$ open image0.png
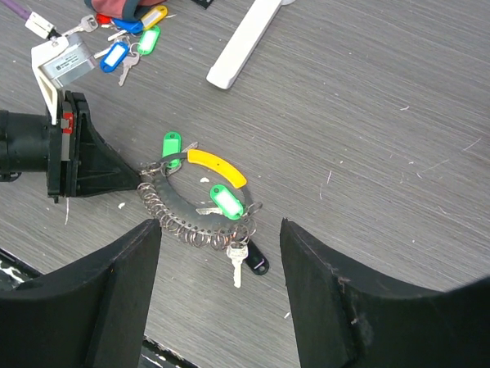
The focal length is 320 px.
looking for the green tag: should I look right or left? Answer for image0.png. Left
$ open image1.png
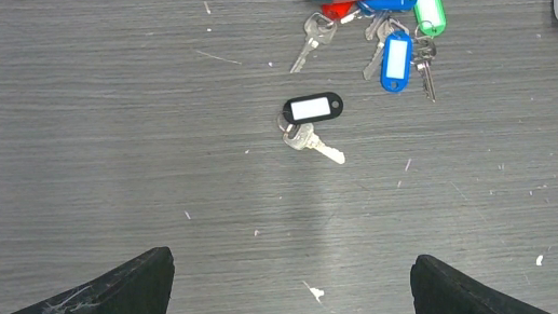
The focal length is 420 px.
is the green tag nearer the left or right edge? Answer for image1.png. Right
